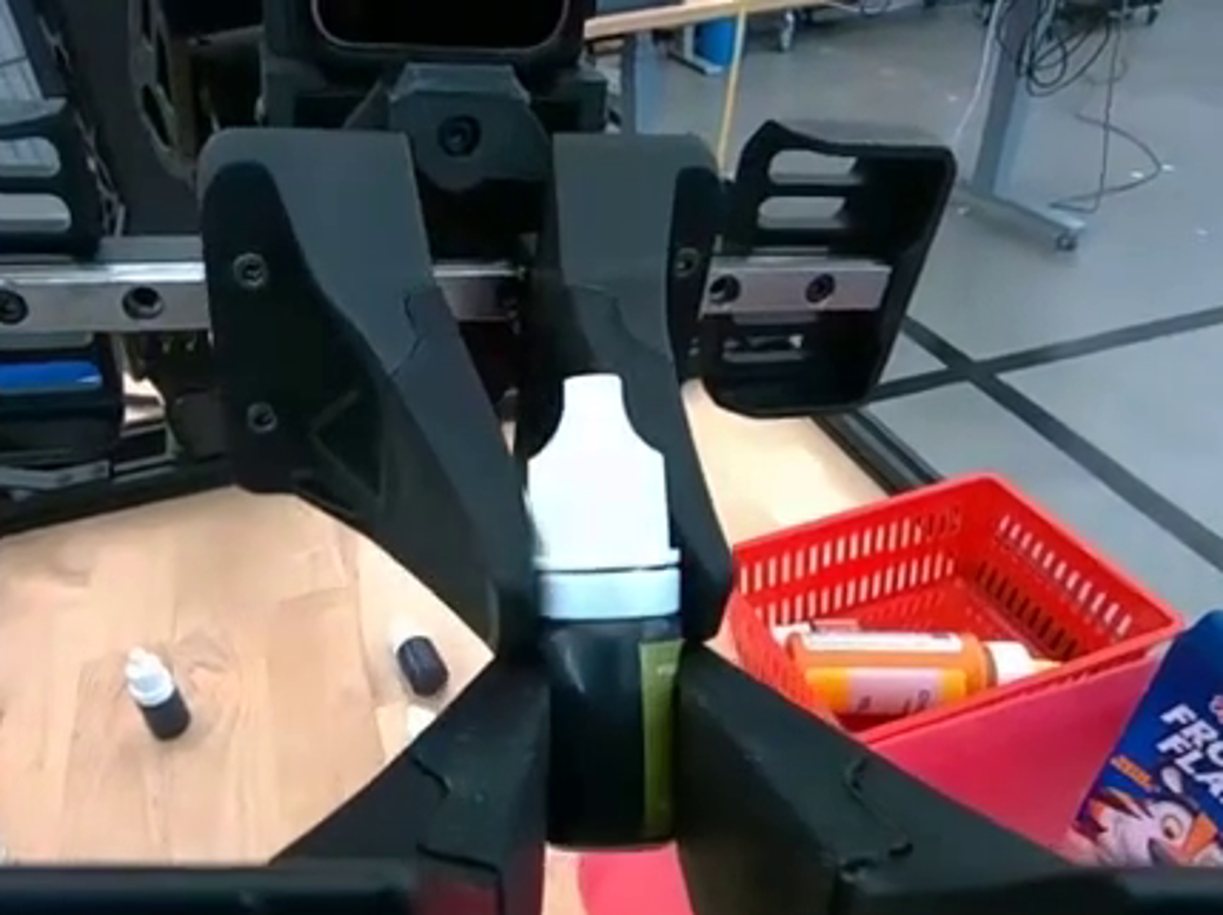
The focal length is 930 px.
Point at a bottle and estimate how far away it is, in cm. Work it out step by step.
Location: (608, 574)
Endpoints: (593, 374), (624, 843)
Span in the image = √((624 - 593)² + (843 - 374)²) = 470 px
Physical span ≈ 5.1 cm
Depth = focal length · physical span / span in the image = 930 · 5.1 / 470 = 10.1 cm
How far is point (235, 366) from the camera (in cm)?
14.1
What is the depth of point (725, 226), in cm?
17.3
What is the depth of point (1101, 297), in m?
2.344
